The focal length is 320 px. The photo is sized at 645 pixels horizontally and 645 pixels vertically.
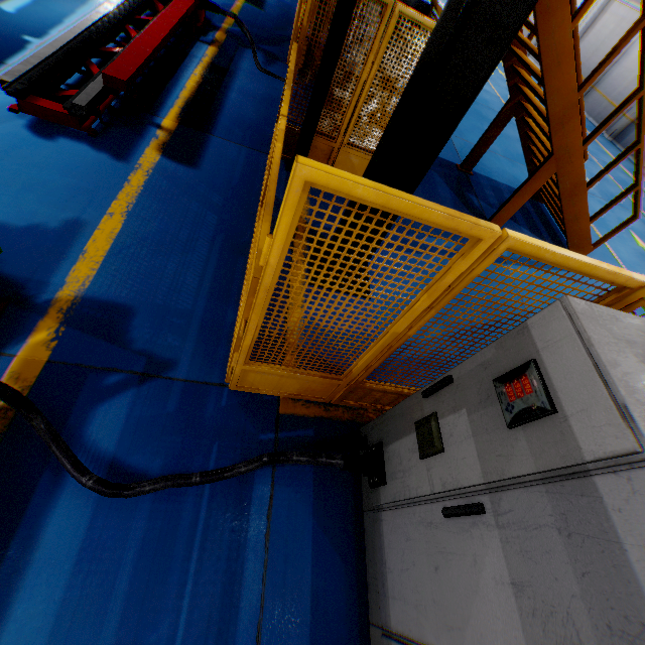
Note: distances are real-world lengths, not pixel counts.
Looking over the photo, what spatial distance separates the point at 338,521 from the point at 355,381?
1.15 m

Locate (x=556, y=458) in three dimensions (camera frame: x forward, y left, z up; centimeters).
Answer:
(132, -96, -56)

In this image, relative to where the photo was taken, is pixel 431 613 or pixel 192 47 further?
pixel 192 47

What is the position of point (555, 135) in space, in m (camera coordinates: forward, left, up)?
(4.97, -3.59, 2.88)

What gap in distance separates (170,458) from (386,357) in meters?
1.84

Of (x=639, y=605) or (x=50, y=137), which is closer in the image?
(x=639, y=605)

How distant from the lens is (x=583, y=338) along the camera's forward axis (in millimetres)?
1344

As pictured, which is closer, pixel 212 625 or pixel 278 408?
pixel 212 625

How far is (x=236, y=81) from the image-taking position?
6.20 metres

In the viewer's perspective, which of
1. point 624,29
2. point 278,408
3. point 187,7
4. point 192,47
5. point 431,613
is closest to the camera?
point 431,613

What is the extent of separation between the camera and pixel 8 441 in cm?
222

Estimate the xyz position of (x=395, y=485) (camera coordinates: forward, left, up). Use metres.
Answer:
(2.35, -0.53, -1.19)

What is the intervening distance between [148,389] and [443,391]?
233cm

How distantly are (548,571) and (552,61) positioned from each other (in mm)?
5699

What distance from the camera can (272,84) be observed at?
667 cm

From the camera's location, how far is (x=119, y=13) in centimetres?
552

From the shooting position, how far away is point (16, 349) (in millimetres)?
2541

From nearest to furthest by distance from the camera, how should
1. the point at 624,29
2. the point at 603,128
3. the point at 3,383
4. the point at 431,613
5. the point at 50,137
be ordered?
1. the point at 431,613
2. the point at 3,383
3. the point at 50,137
4. the point at 603,128
5. the point at 624,29

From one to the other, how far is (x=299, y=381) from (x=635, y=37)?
1001 inches

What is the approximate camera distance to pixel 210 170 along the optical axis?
4504mm

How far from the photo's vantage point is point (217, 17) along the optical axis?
7586 millimetres

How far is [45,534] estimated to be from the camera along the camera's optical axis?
2.04 metres

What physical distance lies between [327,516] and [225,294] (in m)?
2.34
